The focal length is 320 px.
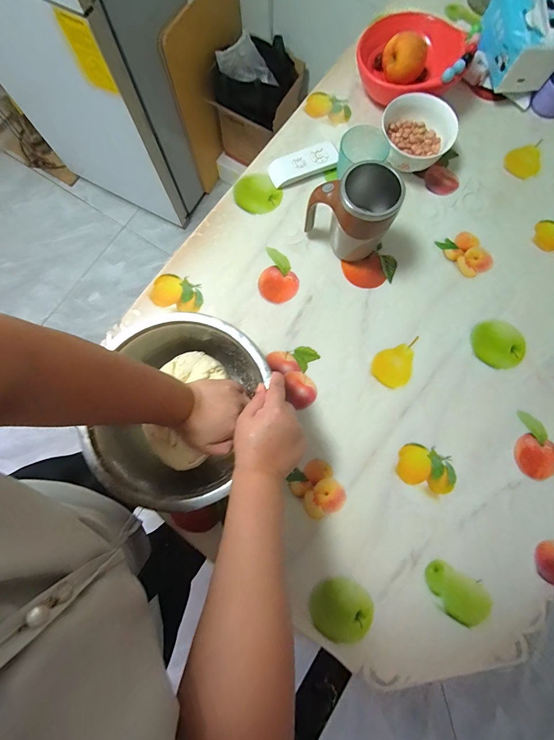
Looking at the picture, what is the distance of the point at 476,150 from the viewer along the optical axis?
618mm

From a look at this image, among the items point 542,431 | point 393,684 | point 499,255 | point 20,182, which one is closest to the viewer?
point 393,684

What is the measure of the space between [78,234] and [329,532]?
1612mm

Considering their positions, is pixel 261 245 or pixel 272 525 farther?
pixel 261 245

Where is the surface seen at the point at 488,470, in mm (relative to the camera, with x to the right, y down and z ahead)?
(330, 157, 499)

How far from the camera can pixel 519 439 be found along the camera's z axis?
509 mm

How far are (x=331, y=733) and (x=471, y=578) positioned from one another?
1.262 m

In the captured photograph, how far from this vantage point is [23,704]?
0.144 m

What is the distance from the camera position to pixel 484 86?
2.101ft

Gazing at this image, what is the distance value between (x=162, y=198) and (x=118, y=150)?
30.5 cm

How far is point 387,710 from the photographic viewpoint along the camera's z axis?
3.893 ft

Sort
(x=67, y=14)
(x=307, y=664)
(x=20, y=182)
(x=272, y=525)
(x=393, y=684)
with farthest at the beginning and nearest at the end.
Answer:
(x=20, y=182) > (x=307, y=664) > (x=67, y=14) > (x=393, y=684) > (x=272, y=525)

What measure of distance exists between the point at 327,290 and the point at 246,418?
0.294 m

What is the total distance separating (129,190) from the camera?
1.667 meters

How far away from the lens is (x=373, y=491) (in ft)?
1.629

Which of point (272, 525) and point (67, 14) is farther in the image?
point (67, 14)

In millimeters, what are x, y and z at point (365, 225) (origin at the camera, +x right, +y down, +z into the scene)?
(130, -212, 470)

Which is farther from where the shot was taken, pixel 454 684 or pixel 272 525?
pixel 454 684

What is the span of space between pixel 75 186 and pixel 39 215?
209 millimetres

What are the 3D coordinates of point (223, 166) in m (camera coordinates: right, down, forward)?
(-0.251, -0.949, 1.497)

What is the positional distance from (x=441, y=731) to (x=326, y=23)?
2.594 metres

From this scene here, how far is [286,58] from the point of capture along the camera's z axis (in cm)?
120.4

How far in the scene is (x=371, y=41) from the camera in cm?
63.0
